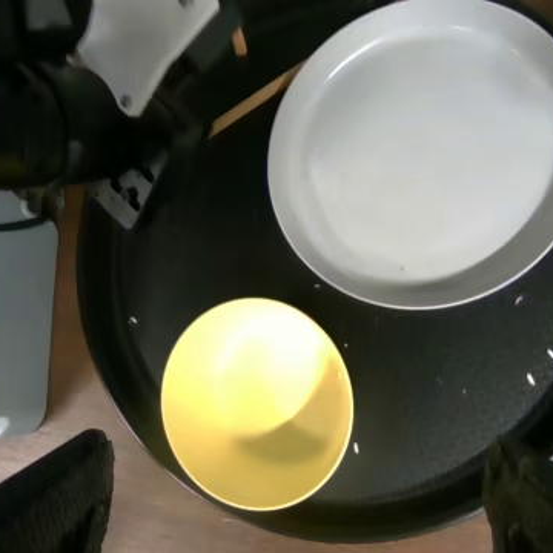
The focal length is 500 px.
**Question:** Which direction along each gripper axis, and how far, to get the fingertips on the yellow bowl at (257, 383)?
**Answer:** Move the gripper 2.6 cm to the left, 12.8 cm down and 19.4 cm forward.

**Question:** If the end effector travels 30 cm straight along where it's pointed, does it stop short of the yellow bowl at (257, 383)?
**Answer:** no

